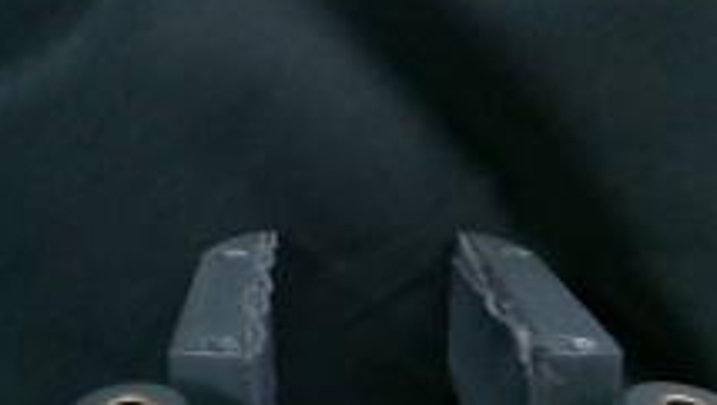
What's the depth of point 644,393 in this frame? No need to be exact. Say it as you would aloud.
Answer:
three inches
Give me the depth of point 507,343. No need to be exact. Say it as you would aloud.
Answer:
three inches
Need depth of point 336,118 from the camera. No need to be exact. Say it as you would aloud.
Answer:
five inches
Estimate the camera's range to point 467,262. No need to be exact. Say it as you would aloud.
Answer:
four inches
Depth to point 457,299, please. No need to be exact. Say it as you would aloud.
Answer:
four inches
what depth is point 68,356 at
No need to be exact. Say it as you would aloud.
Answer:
five inches
